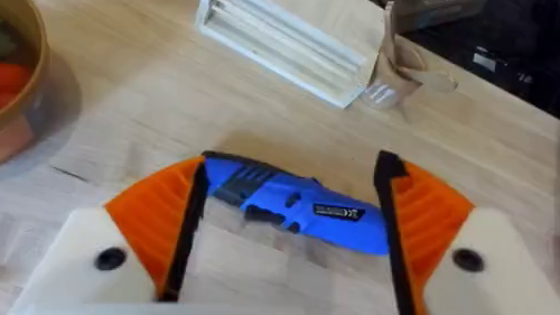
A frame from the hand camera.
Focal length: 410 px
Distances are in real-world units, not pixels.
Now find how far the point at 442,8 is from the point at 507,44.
~37.4 cm
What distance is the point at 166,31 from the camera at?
That's 42.8 cm.
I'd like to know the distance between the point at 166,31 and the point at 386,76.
About 23.7 cm, straight-line.
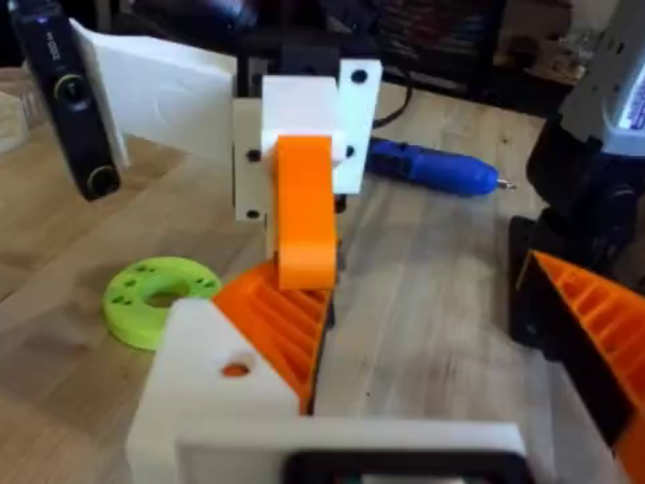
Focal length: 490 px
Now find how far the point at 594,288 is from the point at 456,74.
~154.6 cm
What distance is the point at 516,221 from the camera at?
That's 56.8 cm.
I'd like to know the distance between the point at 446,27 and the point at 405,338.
About 136.8 cm, straight-line.
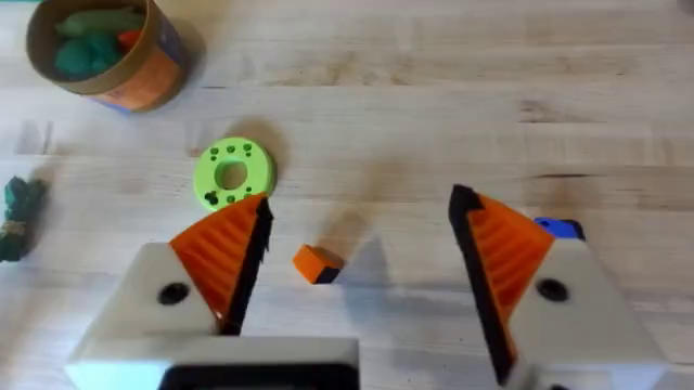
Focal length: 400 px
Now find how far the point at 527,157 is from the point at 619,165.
~8.9 cm
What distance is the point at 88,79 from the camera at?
That's 40.1 cm.
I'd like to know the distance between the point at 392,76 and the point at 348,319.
About 27.9 cm, straight-line.
